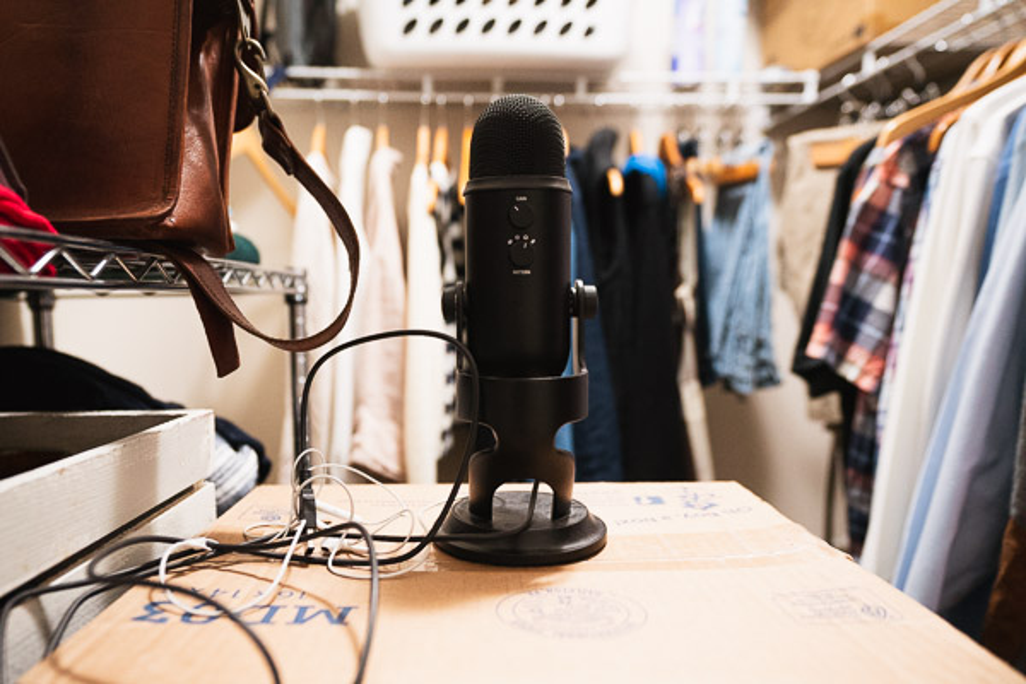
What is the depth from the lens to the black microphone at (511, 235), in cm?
44.5
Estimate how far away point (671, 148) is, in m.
1.20
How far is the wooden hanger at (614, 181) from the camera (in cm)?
109.0
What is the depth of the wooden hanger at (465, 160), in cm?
120.8
